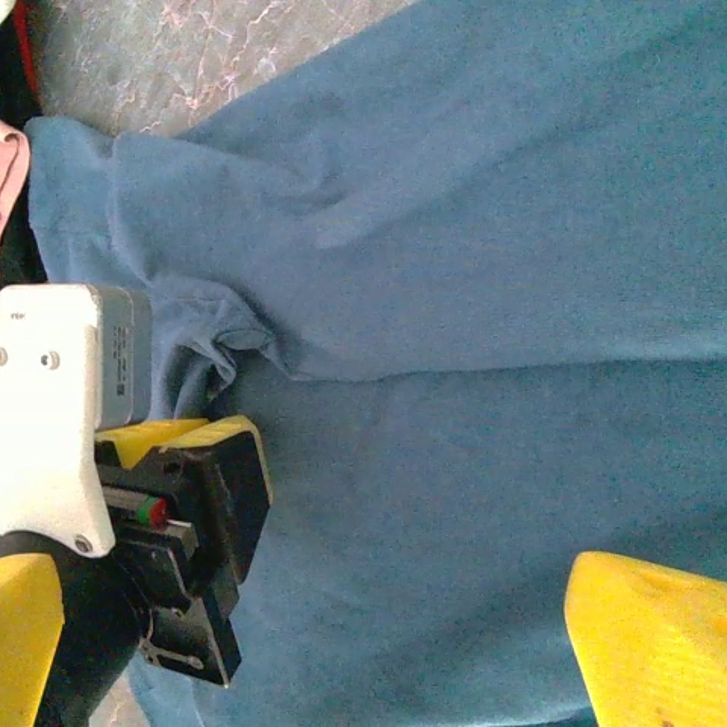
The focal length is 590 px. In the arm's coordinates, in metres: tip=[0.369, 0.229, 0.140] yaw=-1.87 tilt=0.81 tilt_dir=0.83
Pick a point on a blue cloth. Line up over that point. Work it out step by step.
Blue cloth: pixel (474, 256)
Where the gripper would land: (584, 435)
Error right in the picture: about -0.039 m
Error up in the picture: about 0.054 m
Picture right, in the arm's axes = (cos(yaw), sin(yaw)) = (cos(-1.87), sin(-1.87)) = (-0.295, -0.956)
Picture up, in the arm's axes = (-sin(yaw), cos(yaw)) = (0.956, -0.295)
Move = error right * picture right + error up * picture up = -0.039 * (-0.295, -0.956) + 0.054 * (0.956, -0.295) = (0.063, 0.021) m
Goal = tip + move = (0.369, 0.229) + (0.063, 0.021) = (0.432, 0.250) m
Length of the move = sqrt(0.063^2 + 0.021^2) = 0.066 m
Lined up before moving (within 0.02 m)? 0.066 >= 0.02, so no
